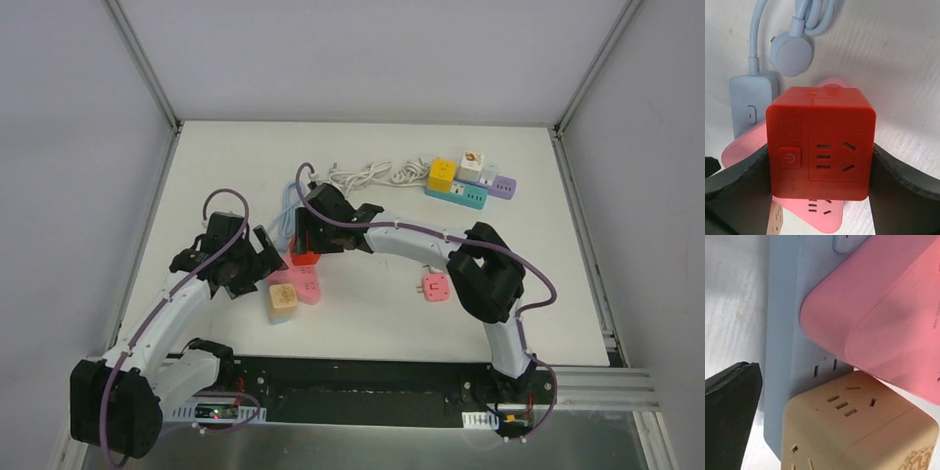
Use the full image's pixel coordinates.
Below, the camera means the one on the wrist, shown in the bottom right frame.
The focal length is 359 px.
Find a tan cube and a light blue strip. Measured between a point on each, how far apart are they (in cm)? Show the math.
Tan cube: at (859, 451), depth ≈ 14.9 cm
Light blue strip: at (809, 247), depth ≈ 15.3 cm
Gap across the image ≈ 8.8 cm
Depth gap = 15.3 - 14.9 = 0.4 cm
Straight-line distance = √(gap across the image² + depth gap²) = √(8.8² + 0.4²) = 8.8 cm
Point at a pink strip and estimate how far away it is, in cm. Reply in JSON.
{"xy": [896, 313], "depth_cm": 15.8}
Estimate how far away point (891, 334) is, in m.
0.162
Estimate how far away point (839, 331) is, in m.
0.147
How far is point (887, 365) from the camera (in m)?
0.170
